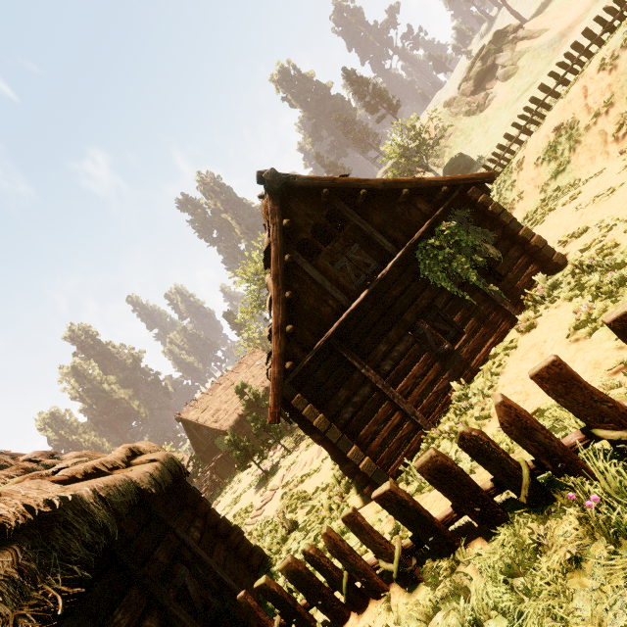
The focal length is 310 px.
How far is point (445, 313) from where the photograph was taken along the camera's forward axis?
8.59 m

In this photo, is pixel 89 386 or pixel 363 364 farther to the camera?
pixel 89 386

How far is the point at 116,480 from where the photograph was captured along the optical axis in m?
4.55

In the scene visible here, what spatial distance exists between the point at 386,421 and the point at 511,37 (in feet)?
187

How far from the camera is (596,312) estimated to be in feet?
20.0

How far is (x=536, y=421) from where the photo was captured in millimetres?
2471

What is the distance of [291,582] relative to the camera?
3920 millimetres

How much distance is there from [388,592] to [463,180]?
9.57 meters

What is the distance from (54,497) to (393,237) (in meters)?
8.85

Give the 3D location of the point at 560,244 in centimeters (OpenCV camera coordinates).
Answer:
(787, -220, 998)

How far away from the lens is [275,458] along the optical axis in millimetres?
23938

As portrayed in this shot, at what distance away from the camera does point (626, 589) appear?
1.88 meters

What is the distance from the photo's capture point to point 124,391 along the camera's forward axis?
260 feet

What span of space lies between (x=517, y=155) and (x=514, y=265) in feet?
43.4

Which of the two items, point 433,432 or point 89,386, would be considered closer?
point 433,432

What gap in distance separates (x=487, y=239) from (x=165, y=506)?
10.7 metres

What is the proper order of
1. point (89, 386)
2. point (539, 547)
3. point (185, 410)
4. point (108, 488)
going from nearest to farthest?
1. point (539, 547)
2. point (108, 488)
3. point (185, 410)
4. point (89, 386)

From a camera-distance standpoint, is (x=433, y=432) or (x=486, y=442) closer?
(x=486, y=442)

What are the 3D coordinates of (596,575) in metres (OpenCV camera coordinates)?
(1.84, 1.71, 2.04)

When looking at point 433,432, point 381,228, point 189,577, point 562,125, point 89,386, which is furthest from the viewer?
point 89,386

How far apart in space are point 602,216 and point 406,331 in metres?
6.85

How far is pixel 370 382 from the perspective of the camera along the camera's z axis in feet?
26.6

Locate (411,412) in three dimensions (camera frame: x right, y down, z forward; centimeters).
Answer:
(250, 253, 797)
